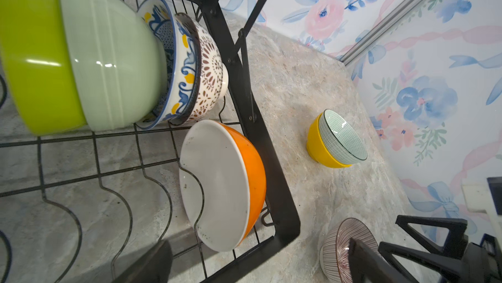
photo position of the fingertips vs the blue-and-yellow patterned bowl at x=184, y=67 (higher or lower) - lower
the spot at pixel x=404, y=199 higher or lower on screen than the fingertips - higher
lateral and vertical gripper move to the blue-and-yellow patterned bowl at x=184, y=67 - left by 67 millimetres, up by 69 millimetres
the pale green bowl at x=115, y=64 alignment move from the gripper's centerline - left by 103 millimetres, up by 74 millimetres
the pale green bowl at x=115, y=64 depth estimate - 130 millimetres
